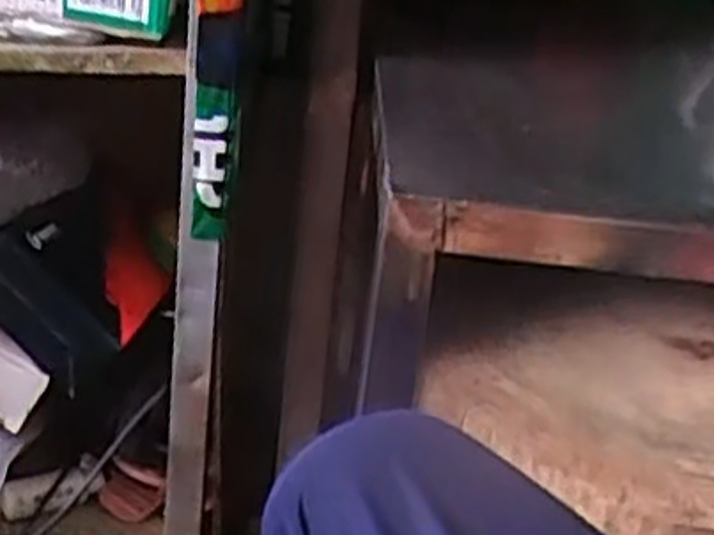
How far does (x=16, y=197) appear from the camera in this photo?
0.791 meters

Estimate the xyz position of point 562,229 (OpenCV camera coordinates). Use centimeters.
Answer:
(8.4, -1.5, 47.1)

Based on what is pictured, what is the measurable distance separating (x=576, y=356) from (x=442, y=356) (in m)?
0.101

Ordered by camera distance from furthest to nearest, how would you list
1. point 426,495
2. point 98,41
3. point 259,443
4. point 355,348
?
1. point 355,348
2. point 259,443
3. point 98,41
4. point 426,495

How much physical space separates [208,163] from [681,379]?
39.1 cm

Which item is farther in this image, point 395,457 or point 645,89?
point 645,89

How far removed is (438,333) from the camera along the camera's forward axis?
843 mm

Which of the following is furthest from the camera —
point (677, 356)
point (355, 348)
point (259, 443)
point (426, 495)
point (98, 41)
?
point (355, 348)

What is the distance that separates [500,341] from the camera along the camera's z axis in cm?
84.2

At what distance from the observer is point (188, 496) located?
784mm

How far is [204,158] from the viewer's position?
678mm

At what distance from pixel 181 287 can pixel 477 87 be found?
0.744ft

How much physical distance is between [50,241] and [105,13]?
0.585ft

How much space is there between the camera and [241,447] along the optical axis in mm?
1206

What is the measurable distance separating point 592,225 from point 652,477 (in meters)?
0.290

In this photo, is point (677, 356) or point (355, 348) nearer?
point (677, 356)

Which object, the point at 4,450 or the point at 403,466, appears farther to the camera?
the point at 4,450

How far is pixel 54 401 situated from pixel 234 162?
0.215 meters

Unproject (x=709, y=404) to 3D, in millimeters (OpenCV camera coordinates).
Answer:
(247, 97, 808)

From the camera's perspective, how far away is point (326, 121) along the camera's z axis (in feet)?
2.292

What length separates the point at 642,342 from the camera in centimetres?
87.2

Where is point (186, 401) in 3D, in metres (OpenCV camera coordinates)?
(-0.115, 0.090, 0.740)

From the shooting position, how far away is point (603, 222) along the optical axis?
469 mm
